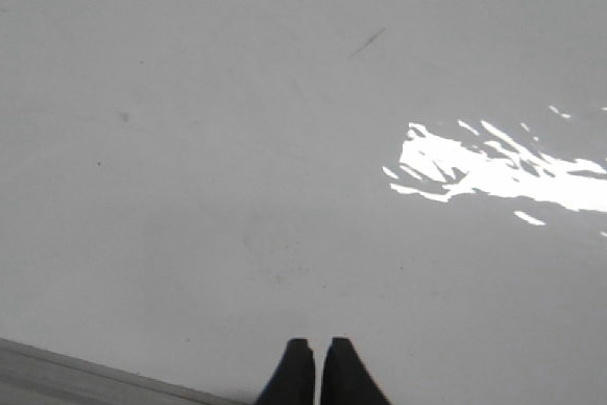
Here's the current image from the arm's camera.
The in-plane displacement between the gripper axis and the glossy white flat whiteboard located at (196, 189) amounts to four centimetres to the left and two centimetres up.
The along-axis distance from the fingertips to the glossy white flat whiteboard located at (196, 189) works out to seven centimetres.
